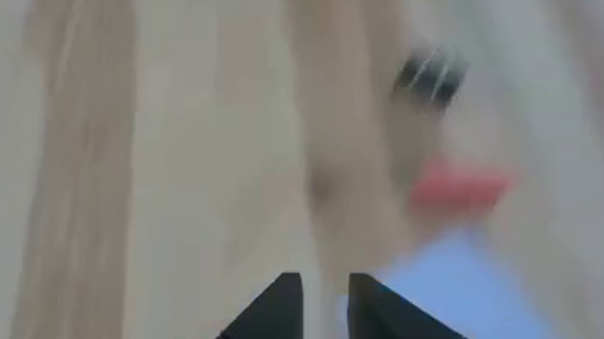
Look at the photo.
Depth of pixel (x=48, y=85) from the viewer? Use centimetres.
27.2
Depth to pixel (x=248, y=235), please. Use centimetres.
24.1
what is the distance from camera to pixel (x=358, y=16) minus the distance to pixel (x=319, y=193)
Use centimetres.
6.8
